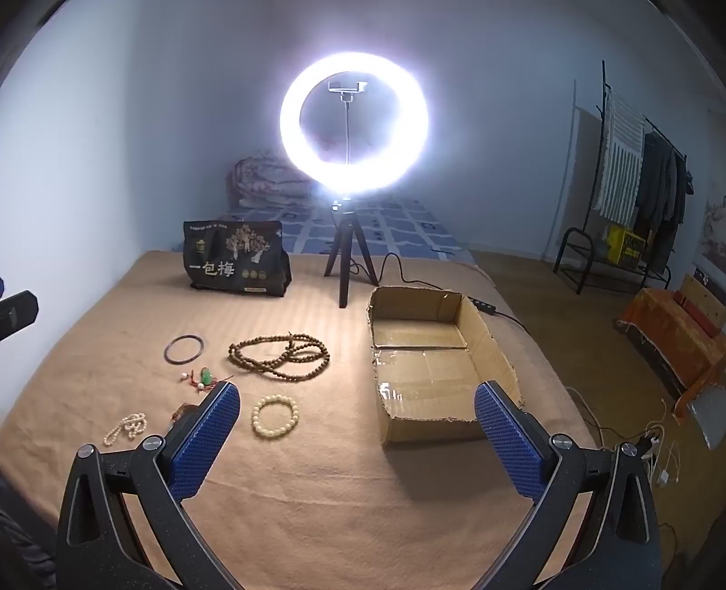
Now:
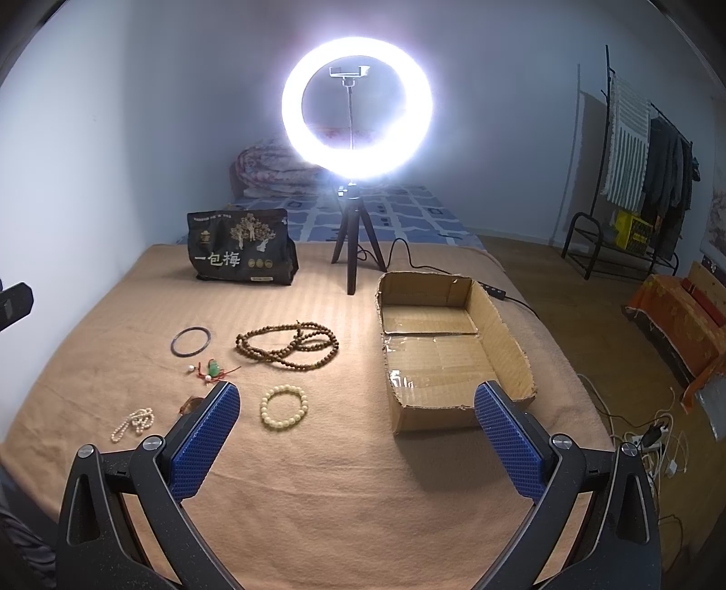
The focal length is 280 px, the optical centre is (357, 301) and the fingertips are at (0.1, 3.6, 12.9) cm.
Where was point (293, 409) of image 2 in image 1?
[284, 418]
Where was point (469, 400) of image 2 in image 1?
[457, 412]
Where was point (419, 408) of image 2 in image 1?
[408, 420]
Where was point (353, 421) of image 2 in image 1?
[344, 432]
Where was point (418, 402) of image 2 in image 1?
[407, 414]
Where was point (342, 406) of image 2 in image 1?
[333, 417]
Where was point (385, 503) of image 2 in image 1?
[375, 512]
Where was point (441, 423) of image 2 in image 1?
[429, 435]
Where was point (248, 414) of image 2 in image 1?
[240, 423]
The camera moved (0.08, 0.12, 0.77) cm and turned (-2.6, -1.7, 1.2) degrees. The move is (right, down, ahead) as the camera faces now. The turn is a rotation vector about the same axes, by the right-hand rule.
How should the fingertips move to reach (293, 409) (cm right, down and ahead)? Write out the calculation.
Match in image 1: (284, 418)
Lens distortion: small
Without the rotation = (284, 418) rotated by (2.6, 1.7, -1.2) degrees = (296, 404)
Shift in y = 404 - 409 = -5 px, too small to triangulate
Estimated depth: about 30.5 cm
Right of the camera: about -7.5 cm
Down from the camera: about 12.6 cm
From the fingertips = (right, down, depth) - fingertips = (-7.5, 12.6, 30.5) - (0.1, 3.6, 12.9) = (-7.6, 9.0, 17.6) cm
Between the fingers? no
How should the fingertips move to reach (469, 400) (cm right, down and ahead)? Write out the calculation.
Match in image 1: (457, 412)
Lens distortion: too large to triangulate
Estimated depth: about 30.8 cm
Right of the camera: about 13.7 cm
Down from the camera: about 12.1 cm
From the fingertips = (right, down, depth) - fingertips = (13.7, 12.1, 30.8) - (0.1, 3.6, 12.9) = (13.6, 8.5, 17.9) cm
Between the fingers? no
